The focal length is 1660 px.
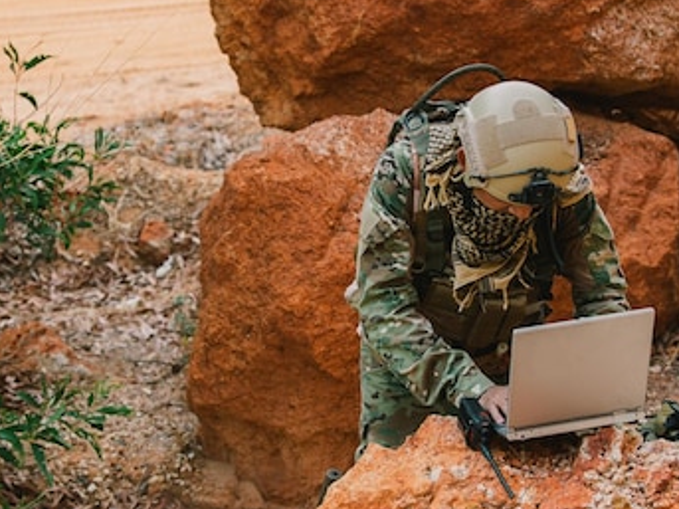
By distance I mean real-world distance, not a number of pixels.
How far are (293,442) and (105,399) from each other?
32.5 inches

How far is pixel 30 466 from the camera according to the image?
592cm

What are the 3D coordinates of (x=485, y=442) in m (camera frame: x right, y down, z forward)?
(0.29, 0.37, 3.31)

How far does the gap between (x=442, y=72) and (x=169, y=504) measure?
183cm

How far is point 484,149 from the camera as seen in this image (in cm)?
343

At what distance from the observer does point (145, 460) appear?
6.07m

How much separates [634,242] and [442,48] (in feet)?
3.11

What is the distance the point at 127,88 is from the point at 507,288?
6367 millimetres

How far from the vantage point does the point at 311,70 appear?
601 centimetres

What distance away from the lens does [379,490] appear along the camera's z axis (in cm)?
338

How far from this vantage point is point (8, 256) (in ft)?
23.8

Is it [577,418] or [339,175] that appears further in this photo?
[339,175]

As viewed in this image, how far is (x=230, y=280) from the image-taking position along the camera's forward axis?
575 centimetres

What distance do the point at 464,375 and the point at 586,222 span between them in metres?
0.58

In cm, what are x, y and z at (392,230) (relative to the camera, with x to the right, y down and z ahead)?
(12, -5, 370)

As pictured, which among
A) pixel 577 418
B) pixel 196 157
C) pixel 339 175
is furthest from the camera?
pixel 196 157

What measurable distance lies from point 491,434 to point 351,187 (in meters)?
2.34

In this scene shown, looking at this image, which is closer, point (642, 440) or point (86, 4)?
point (642, 440)

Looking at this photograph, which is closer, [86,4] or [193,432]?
[193,432]

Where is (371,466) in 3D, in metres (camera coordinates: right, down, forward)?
(0.07, 0.44, 3.47)

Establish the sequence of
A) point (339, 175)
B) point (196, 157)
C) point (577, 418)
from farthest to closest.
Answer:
1. point (196, 157)
2. point (339, 175)
3. point (577, 418)

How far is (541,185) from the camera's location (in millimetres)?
3413

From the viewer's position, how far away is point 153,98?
31.6ft
